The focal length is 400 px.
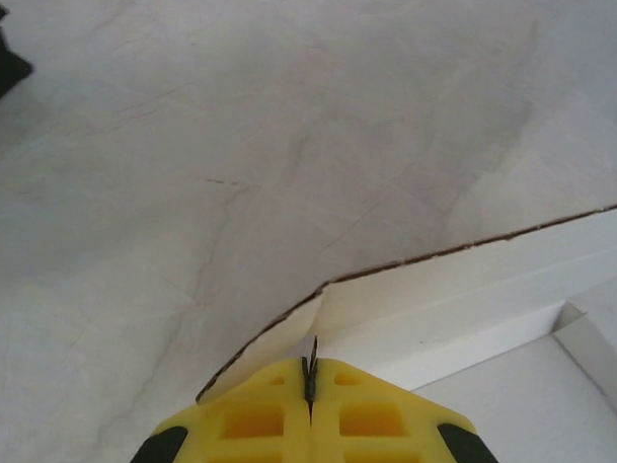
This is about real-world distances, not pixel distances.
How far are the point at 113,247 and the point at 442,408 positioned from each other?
0.584ft

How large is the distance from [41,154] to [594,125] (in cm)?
44.1

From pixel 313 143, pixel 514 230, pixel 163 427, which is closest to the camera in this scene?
pixel 163 427

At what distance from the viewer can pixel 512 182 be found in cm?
31.2

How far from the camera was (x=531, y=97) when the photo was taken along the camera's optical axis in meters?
0.346

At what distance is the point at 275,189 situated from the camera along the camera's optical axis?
237mm

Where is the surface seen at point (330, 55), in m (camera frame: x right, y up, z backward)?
(0.016, 0.123, -0.277)

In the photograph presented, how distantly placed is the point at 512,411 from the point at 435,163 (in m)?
0.167

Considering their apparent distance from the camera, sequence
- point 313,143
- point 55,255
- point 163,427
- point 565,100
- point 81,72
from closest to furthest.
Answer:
point 163,427, point 55,255, point 81,72, point 313,143, point 565,100

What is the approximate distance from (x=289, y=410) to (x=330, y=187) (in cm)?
19.2

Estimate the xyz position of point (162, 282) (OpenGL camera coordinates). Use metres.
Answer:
(-0.074, -0.026, -0.202)

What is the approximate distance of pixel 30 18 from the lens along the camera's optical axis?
0.210 m

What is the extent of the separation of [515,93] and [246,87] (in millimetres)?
237

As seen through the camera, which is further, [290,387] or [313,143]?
[313,143]

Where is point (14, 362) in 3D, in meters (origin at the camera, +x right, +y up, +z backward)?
(-0.129, -0.057, -0.172)

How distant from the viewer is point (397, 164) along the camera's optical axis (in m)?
0.275

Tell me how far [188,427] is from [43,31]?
0.236 metres

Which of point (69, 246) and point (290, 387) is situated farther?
point (69, 246)

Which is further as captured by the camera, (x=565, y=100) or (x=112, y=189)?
(x=565, y=100)

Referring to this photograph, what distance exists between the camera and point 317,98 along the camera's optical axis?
0.866ft

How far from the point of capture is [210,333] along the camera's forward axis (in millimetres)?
204

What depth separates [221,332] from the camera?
0.206 m

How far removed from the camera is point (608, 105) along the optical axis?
0.386 metres
